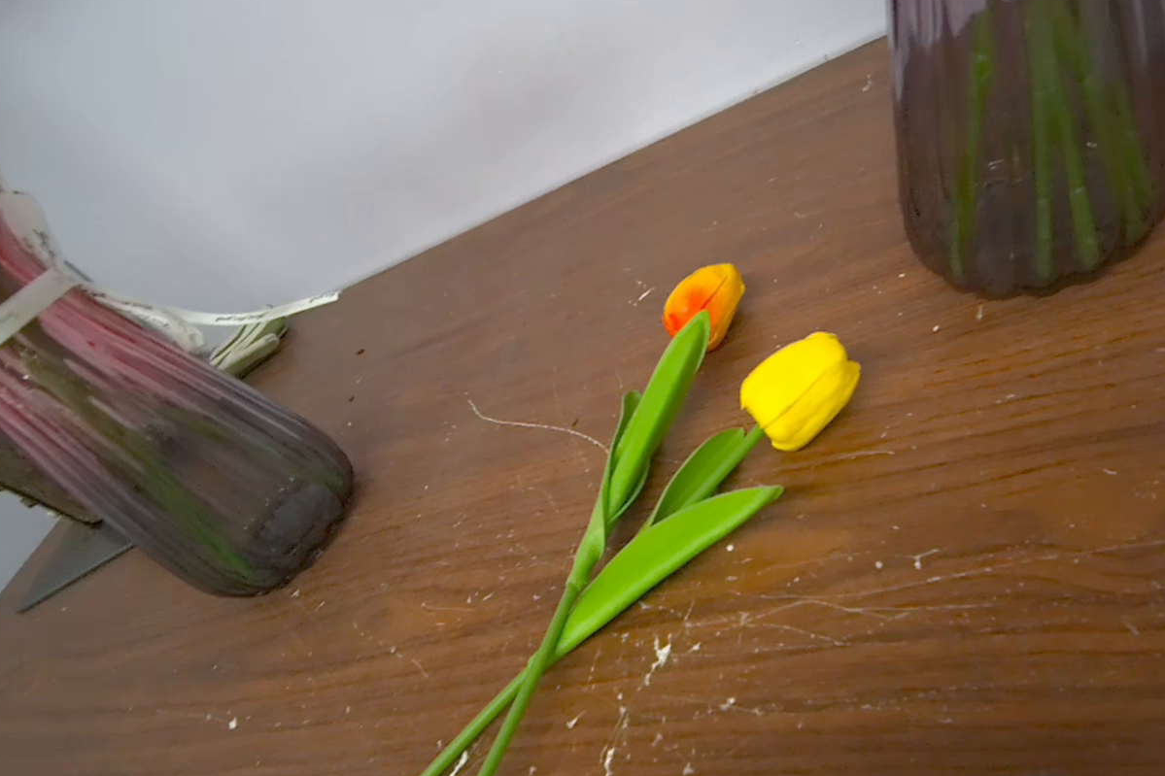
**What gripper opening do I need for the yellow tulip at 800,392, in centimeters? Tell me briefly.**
The yellow tulip at 800,392 has a width of 4.3 cm.

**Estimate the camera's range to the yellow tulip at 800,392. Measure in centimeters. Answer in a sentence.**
Along the camera's viewing axis, the yellow tulip at 800,392 is 24.7 cm out.

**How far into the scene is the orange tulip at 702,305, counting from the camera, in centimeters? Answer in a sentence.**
The orange tulip at 702,305 has a depth from the camera of 32.3 cm.

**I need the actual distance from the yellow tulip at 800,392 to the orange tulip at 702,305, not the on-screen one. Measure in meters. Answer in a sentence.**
The vector from the yellow tulip at 800,392 to the orange tulip at 702,305 has a length of 0.095 m.

